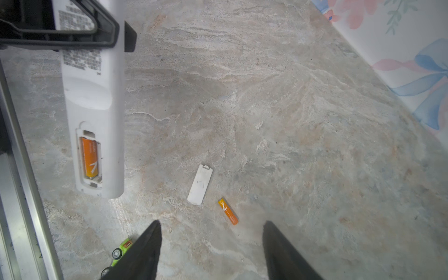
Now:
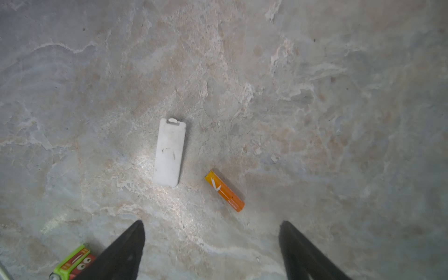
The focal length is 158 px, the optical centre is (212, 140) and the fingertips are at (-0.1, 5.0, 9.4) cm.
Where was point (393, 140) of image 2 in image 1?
[311, 197]
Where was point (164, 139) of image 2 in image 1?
[199, 175]
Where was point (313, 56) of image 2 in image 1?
[275, 149]
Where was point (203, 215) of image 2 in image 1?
[213, 226]
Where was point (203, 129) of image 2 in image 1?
[220, 174]
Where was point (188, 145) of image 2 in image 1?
[210, 181]
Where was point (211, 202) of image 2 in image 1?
[219, 218]
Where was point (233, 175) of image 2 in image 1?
[233, 203]
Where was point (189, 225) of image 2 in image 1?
[203, 232]
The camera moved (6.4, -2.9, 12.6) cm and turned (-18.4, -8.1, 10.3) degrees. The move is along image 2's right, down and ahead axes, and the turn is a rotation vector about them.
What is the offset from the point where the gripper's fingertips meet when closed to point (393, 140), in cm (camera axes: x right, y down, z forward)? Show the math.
Match in image 1: (311, 197)
Lens distortion: small
Without the rotation = (311, 197) rotated by (18.4, 8.1, -10.3) degrees = (344, 126)
Disparity in x = 344 − 393 = -49 px
Pixels from centre = 344 − 212 = 132 px
Depth = (focal length × move right − pixels from centre × move ahead) ÷ disparity = (158 × 6.4 − 132 × 12.6) ÷ (-49) = (1011.2 − 1663.2) ÷ (-49) = -652 ÷ (-49) = 13.3 cm
Right of the camera ≈ 15.4 cm
Down from the camera ≈ 0.0 cm
Offset = (right, down, depth) − fingertips = (15.4, 0.0, 13.3) − (-0.1, 5.0, 9.4) = (15.5, -5.0, 3.9) cm
Would closing now pinch that exact spot? no
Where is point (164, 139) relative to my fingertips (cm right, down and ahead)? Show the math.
Match in image 1: (199, 175)
Lens distortion: small
Without the rotation = (199, 175) rotated by (18.4, 8.1, -10.3) degrees = (223, 124)
Disparity in x = 223 − 164 = 59 px
Pixels from centre = 223 − 212 = 11 px
Depth = (focal length × move right − pixels from centre × move ahead) ÷ disparity = (158 × 6.4 − 11 × 12.6) ÷ 59 = (1011.2 − 138.6) ÷ 59 = 872.6 ÷ 59 = 14.8 cm
Right of the camera = (x − centre x) × depth ÷ focal length = (164 − 212) × 14.8 ÷ 158 = -4.5 cm
Down from the camera = (y − centre y) × depth ÷ focal length = (139 − 140) × 14.8 ÷ 158 = -0.1 cm
Offset = (right, down, depth) − fingertips = (-4.5, -0.1, 14.8) − (-0.1, 5.0, 9.4) = (-4.4, -5.1, 5.4) cm
Would closing now pinch that exact spot? no
